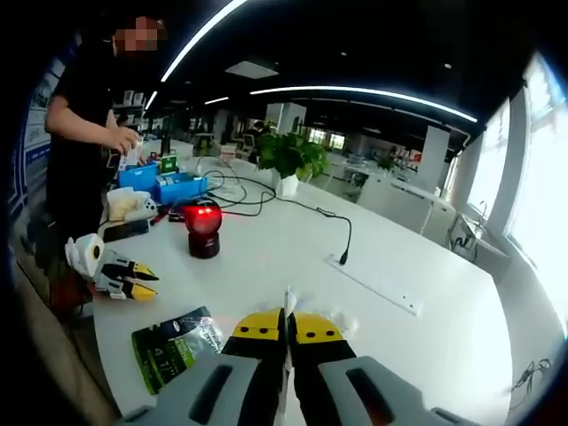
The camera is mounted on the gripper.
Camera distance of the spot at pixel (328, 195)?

42.9 inches.

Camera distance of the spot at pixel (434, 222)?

89.2 inches.

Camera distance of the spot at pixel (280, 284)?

15.3 inches.

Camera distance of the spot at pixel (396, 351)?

9.9 inches.

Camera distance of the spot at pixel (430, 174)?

158.0 inches.

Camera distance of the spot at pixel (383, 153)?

191.9 inches.

